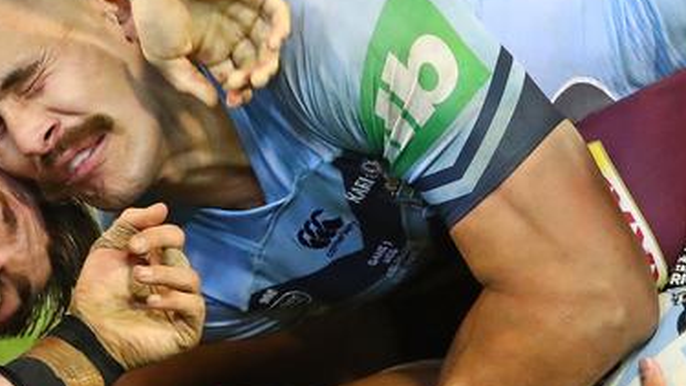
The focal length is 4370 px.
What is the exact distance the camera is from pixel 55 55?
9340mm

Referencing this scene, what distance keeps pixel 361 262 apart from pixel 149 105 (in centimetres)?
77

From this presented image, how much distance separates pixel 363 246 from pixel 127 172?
69cm

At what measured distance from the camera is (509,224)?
8.60m

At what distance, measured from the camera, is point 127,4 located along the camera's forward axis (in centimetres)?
948

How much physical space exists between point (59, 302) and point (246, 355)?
2.41 ft

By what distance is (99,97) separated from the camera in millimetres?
9290

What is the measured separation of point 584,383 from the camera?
8.78 metres

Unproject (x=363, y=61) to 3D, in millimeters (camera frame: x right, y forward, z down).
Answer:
(40, 8724, -263)

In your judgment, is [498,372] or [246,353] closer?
[498,372]

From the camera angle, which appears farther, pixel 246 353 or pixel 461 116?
pixel 246 353

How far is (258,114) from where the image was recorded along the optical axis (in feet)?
30.9

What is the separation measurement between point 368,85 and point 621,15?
1493 millimetres

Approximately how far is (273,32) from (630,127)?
3.93 feet

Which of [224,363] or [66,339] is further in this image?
[224,363]

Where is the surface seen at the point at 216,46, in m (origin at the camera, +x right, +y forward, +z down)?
(-0.25, 8.54, -0.29)

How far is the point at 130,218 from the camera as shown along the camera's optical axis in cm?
932

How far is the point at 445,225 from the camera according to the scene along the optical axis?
968cm

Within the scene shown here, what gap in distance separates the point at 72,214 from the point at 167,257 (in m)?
0.97

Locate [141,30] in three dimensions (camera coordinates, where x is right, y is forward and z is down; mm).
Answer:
(-388, 8460, -314)

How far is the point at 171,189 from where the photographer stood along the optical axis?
32.0 feet
